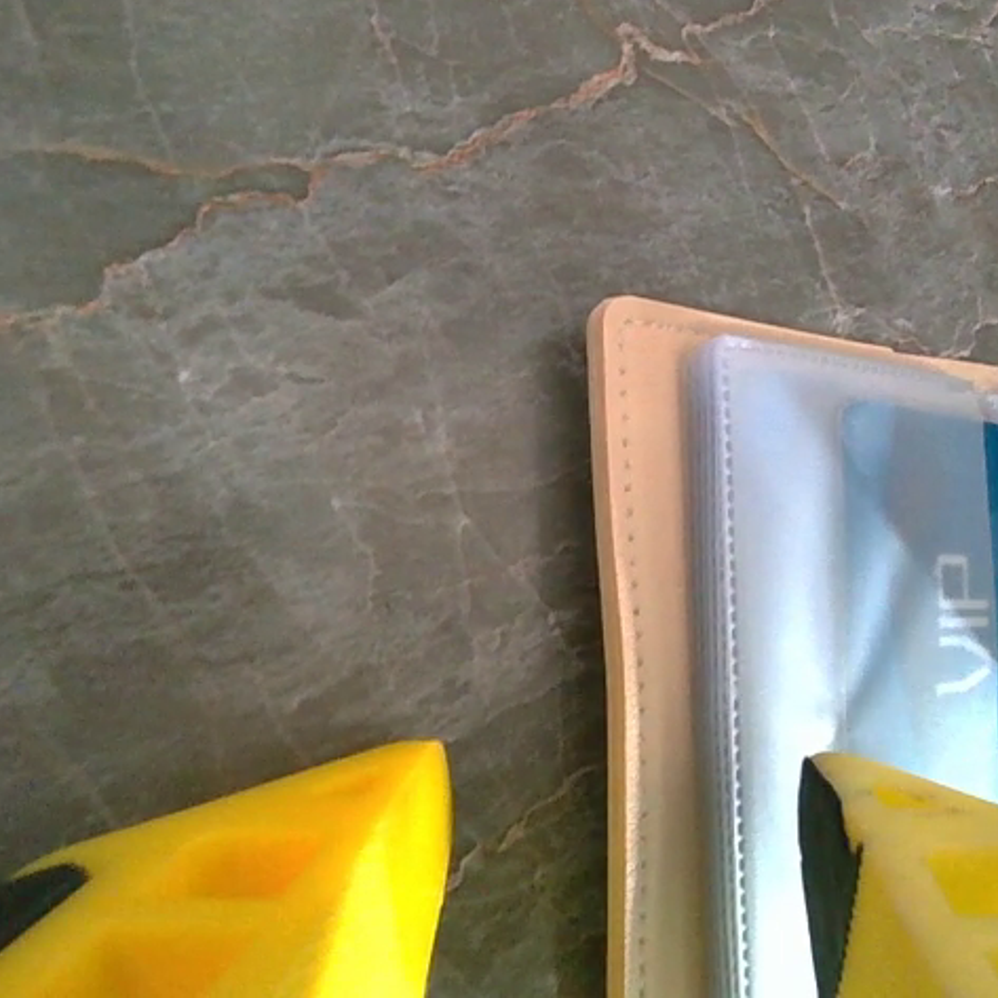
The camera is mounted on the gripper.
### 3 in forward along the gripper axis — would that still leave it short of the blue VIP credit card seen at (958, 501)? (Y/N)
N

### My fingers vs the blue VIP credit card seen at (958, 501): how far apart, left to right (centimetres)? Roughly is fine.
Should be 5 cm right.

